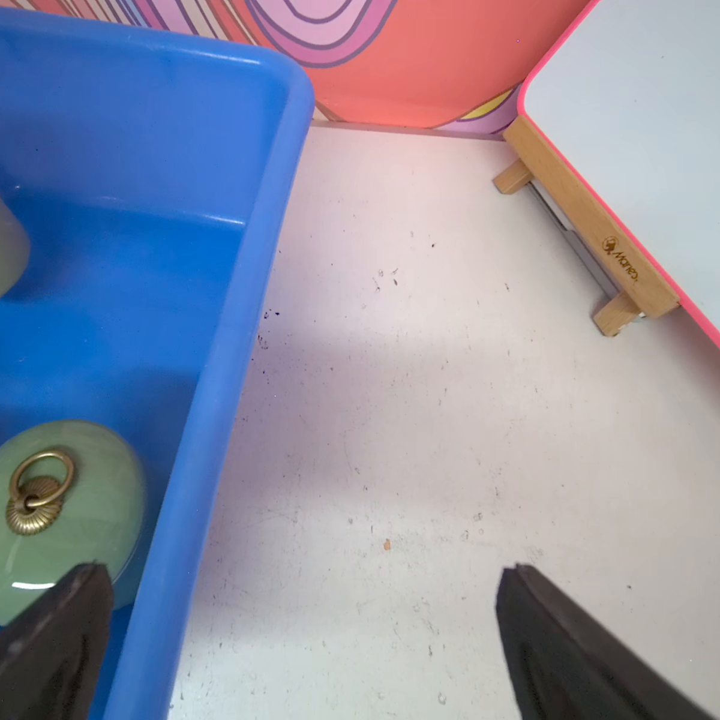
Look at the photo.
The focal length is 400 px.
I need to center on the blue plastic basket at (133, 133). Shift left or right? left
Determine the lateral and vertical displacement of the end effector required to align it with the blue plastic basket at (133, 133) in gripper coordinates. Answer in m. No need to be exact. 0.14 to the left, 0.09 up
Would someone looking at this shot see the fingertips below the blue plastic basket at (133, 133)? yes
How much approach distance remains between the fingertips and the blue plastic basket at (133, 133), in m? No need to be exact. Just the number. 0.29
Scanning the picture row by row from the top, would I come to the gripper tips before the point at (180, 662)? yes
